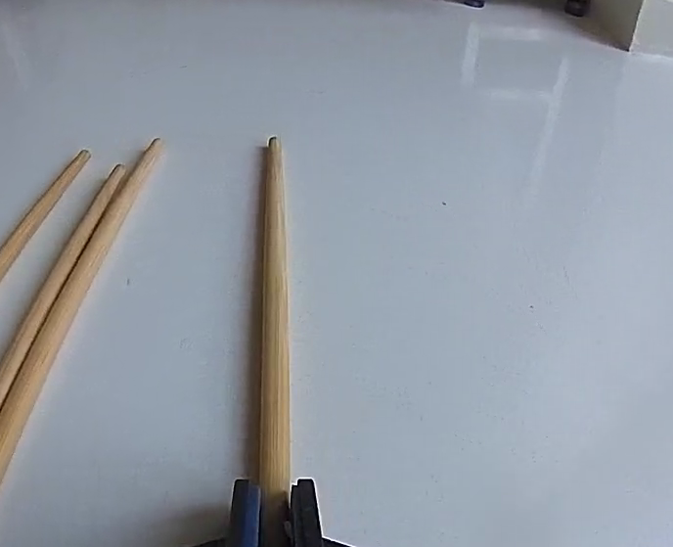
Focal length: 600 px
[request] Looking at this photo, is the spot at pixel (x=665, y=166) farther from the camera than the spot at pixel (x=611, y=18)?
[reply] No
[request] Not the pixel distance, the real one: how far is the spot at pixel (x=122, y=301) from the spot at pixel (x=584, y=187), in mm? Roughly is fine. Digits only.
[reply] 163
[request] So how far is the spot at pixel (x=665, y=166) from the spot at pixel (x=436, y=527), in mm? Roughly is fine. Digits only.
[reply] 185
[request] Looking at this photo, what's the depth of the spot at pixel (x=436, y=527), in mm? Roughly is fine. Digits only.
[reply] 123
